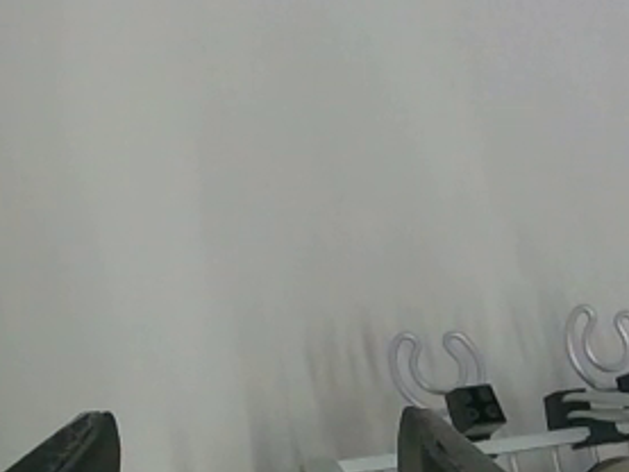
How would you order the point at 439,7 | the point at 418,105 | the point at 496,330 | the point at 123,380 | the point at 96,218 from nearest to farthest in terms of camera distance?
1. the point at 123,380
2. the point at 96,218
3. the point at 496,330
4. the point at 418,105
5. the point at 439,7

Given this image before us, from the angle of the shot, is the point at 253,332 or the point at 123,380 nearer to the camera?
the point at 123,380

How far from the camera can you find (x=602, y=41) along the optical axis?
620mm

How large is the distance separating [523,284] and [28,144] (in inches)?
11.22

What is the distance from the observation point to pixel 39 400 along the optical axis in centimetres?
40.1

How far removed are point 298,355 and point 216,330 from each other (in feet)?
0.146

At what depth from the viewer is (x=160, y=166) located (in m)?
0.471

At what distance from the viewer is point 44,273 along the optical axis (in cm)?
42.6

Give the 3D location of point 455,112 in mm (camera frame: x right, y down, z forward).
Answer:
(84, -74, 553)

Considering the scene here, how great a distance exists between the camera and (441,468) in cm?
11.6

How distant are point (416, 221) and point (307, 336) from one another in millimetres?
100

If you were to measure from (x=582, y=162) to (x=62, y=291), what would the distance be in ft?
1.091

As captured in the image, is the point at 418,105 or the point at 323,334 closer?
the point at 323,334

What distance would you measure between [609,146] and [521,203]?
0.282 feet

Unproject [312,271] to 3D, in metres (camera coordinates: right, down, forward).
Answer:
(-0.002, 0.019, 0.476)

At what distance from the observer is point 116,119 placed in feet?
1.553

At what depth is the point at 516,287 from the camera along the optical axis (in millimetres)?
518

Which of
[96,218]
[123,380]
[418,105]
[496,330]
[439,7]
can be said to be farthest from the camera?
[439,7]

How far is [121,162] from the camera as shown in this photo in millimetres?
463

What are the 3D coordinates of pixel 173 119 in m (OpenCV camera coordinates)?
(-0.077, -0.063, 0.485)

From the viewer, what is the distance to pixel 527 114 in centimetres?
57.2

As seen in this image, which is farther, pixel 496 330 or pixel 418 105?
pixel 418 105

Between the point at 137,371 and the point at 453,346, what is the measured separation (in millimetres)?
174
